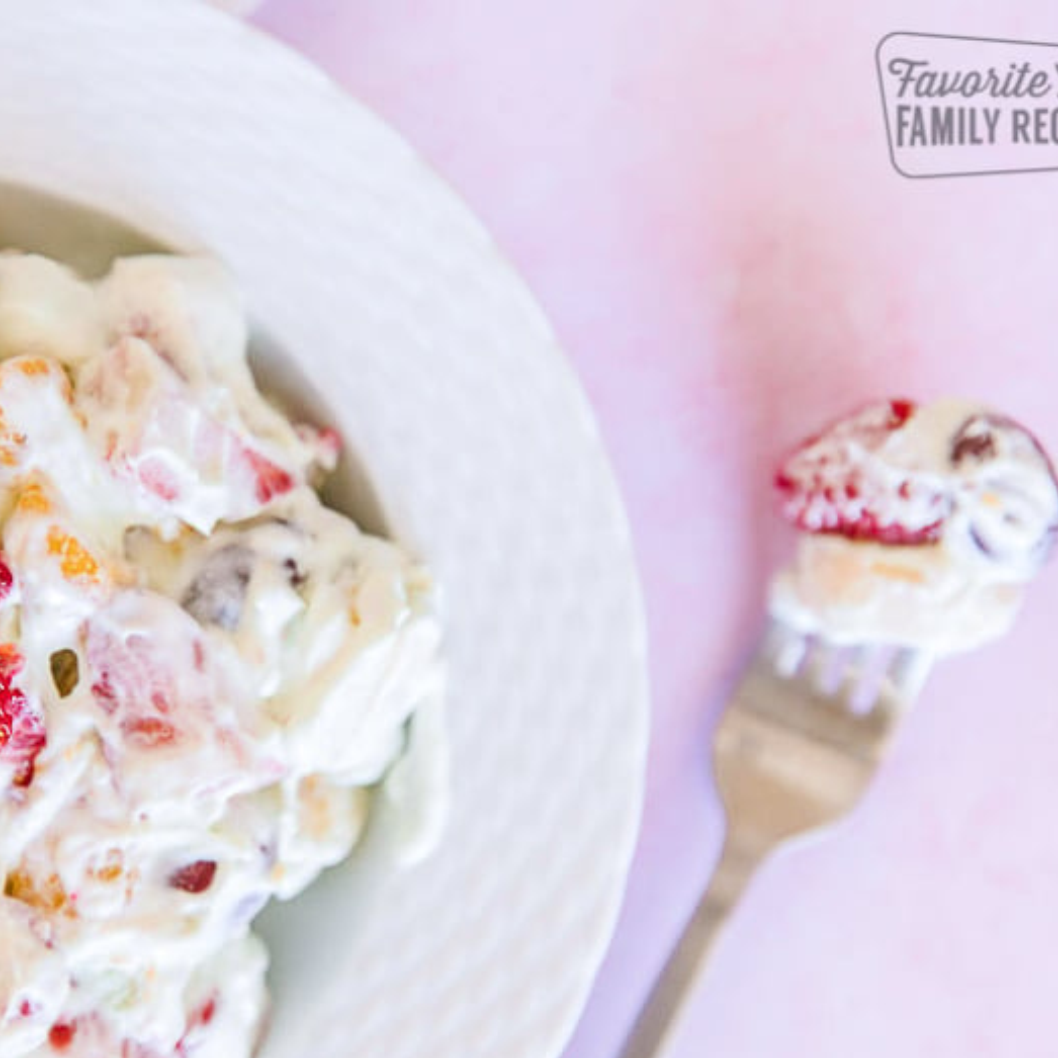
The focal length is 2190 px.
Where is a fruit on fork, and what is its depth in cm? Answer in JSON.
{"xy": [915, 526], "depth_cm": 35.2}
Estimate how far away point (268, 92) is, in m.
0.328
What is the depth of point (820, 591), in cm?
35.9
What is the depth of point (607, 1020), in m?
0.388
